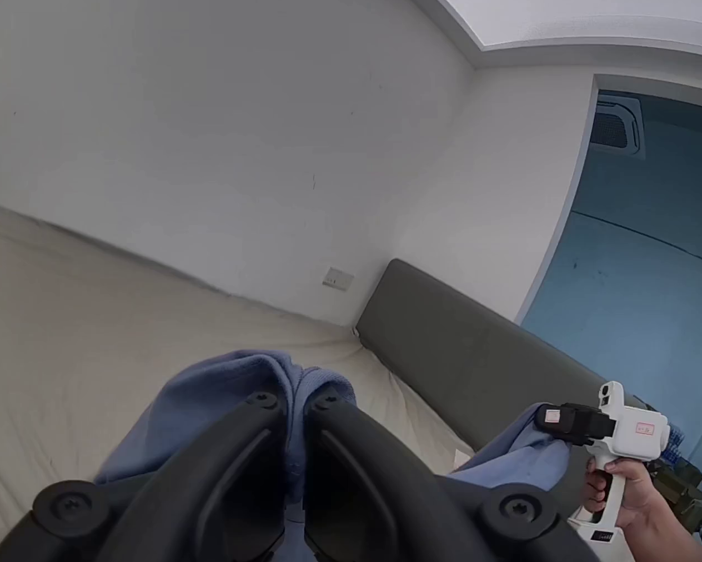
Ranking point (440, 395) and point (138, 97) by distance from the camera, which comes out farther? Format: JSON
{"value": "point (440, 395)"}
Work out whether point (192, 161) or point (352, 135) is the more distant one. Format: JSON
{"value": "point (352, 135)"}
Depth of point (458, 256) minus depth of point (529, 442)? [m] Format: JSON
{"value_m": 1.18}
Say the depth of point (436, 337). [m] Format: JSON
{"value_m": 1.43}
